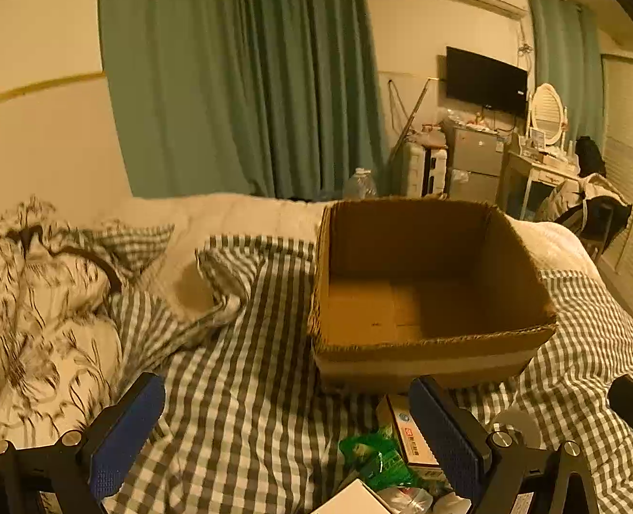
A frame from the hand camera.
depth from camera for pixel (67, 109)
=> About 50.3 centimeters.
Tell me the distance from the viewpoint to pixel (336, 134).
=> Estimated at 222.0 centimeters.
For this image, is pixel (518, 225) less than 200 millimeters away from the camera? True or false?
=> false
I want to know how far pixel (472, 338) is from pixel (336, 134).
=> Best guess: 224.6 centimeters.
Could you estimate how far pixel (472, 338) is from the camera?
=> Its depth is about 23.7 centimeters.
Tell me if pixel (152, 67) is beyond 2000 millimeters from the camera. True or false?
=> false
